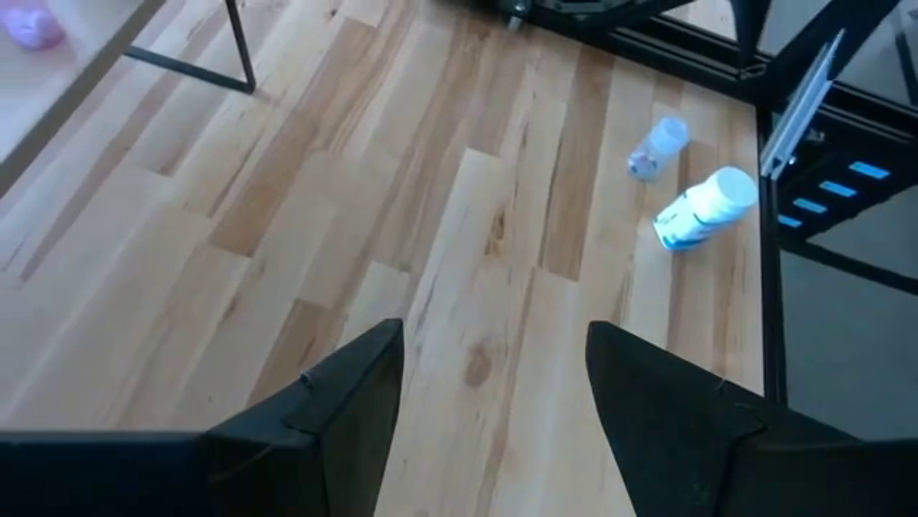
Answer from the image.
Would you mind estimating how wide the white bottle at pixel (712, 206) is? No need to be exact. 4 centimeters
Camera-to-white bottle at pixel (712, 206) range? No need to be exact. 38 centimeters
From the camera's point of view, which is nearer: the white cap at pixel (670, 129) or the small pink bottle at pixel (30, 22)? the small pink bottle
